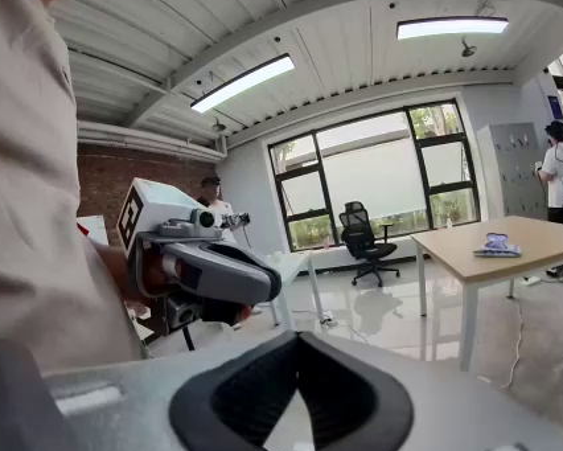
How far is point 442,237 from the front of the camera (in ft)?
3.919

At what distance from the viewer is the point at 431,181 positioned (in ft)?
9.653

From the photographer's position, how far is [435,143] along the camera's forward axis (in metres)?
2.811

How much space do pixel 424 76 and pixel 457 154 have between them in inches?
57.81

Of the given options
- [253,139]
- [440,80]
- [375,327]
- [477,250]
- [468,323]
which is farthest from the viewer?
[253,139]

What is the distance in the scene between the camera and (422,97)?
100.44 inches

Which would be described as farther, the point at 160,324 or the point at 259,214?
the point at 259,214

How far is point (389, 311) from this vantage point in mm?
1815

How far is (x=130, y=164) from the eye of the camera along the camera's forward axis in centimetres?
251.6

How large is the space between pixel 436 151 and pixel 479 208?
128.1 cm

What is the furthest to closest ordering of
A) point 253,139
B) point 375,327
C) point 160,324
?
1. point 253,139
2. point 375,327
3. point 160,324

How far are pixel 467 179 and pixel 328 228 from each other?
2775mm

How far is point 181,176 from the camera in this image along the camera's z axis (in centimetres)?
338.1

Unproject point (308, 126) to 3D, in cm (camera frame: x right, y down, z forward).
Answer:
(47.7, -182.8, 343.5)

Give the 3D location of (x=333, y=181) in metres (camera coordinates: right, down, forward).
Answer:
(0.975, -0.829, 3.625)

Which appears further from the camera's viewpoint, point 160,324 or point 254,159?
point 254,159

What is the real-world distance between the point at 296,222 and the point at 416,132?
2.860 metres

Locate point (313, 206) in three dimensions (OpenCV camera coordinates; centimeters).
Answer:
(63.0, -36.5, 384.5)

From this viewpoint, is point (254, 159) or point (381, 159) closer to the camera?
point (381, 159)

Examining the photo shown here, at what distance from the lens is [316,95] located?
116.62 inches

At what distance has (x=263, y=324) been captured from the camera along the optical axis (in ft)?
7.263

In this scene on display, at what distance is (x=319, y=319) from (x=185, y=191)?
9.968ft

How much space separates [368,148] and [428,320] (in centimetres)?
296.3
